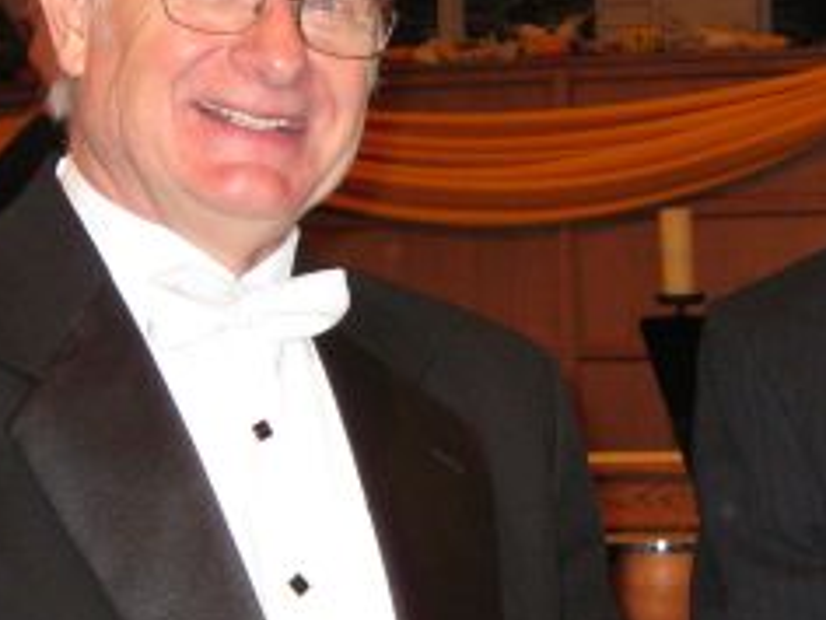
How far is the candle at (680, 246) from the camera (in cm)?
492.2
